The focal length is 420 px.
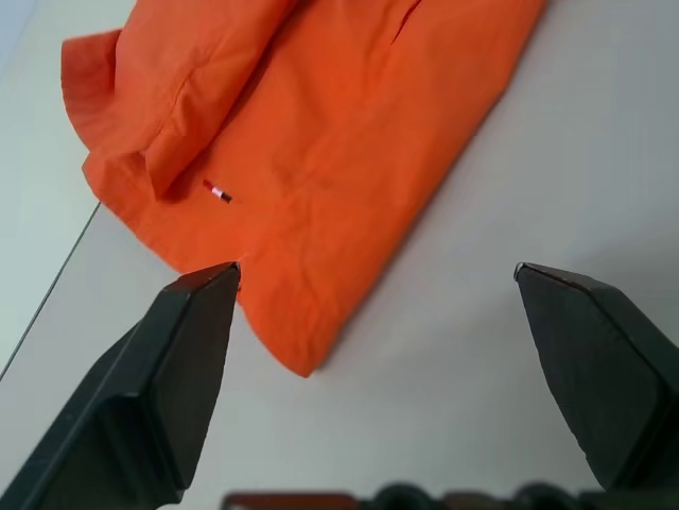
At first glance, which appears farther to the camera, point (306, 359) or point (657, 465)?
point (306, 359)

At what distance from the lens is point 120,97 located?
0.838 feet

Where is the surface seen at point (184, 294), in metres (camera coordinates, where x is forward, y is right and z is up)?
(0.073, -0.028, -0.007)

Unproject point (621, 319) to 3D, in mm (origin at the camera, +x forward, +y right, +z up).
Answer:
(69, 47, -11)

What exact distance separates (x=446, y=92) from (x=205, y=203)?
0.441 feet

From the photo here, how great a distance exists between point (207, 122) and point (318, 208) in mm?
90

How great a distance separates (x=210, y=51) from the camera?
0.719 feet

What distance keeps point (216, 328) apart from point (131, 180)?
0.184m

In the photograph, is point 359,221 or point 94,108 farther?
point 94,108

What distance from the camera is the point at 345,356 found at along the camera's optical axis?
18.7 cm

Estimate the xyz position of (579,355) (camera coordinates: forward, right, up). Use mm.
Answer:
(77, 44, -19)

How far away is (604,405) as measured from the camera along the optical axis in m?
0.069

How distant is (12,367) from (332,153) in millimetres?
289

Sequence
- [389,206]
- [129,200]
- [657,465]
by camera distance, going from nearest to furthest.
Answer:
[657,465] → [389,206] → [129,200]

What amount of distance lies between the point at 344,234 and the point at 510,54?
0.107m

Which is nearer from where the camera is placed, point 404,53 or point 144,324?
point 144,324

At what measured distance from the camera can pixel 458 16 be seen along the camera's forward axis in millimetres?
183

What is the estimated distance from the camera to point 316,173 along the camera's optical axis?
0.630 feet

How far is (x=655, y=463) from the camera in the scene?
0.062 m

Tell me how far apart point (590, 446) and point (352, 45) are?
196 mm

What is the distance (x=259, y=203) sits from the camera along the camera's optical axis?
0.683 ft

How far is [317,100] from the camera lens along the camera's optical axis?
0.210m

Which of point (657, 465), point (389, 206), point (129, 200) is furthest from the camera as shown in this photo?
point (129, 200)
